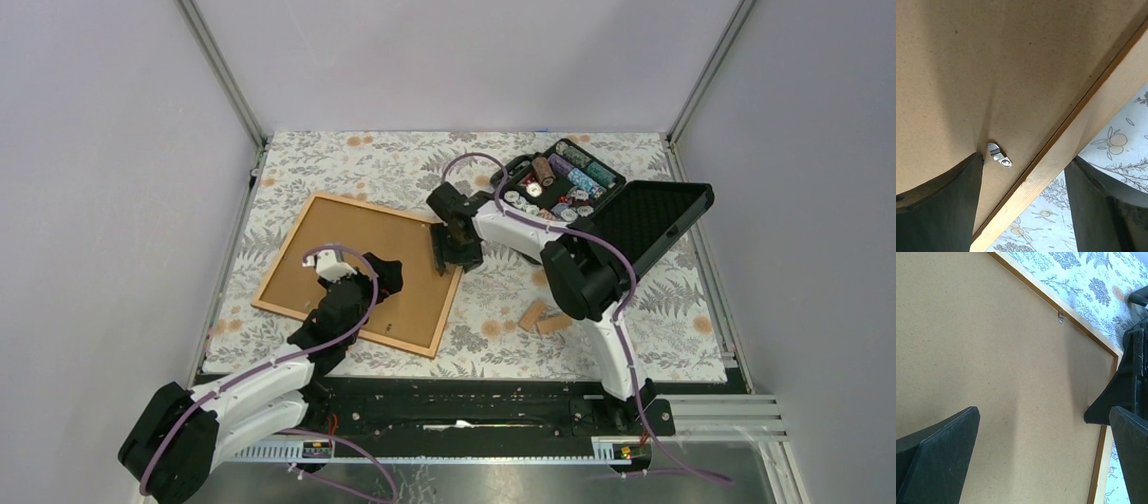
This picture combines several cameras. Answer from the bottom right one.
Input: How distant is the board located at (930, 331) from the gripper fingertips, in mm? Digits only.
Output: 150
